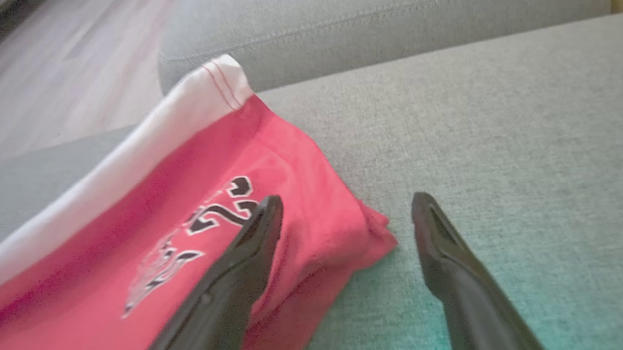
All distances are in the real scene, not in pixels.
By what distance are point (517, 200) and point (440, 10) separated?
27.9 cm

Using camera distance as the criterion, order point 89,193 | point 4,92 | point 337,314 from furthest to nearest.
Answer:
point 4,92 > point 89,193 > point 337,314

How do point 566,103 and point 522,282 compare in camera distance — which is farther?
point 566,103

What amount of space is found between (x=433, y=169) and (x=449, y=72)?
0.083 metres

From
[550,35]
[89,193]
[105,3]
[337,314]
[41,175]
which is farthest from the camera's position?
[105,3]

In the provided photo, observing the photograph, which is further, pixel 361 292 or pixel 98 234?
pixel 98 234

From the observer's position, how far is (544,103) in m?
0.151

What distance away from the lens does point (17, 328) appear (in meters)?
0.137

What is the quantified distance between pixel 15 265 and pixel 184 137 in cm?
8.5

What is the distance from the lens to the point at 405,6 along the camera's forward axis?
0.328 metres

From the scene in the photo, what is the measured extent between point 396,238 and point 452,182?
3.7cm

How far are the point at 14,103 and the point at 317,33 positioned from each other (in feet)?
4.972

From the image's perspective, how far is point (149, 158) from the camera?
0.158m

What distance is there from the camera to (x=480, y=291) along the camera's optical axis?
2.64 inches

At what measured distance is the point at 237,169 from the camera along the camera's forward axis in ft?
0.537

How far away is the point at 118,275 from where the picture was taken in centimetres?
14.3

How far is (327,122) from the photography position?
187mm

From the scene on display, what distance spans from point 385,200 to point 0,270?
0.520 feet

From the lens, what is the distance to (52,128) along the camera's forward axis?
1102mm

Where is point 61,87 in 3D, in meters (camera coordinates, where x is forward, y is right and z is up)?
(1.276, -0.943, 0.330)

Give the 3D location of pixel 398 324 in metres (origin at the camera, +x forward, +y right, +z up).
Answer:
(0.106, 0.030, -0.051)

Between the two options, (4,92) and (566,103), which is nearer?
(566,103)

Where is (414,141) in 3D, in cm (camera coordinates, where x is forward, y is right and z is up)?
(15.8, 5.2, 1.7)
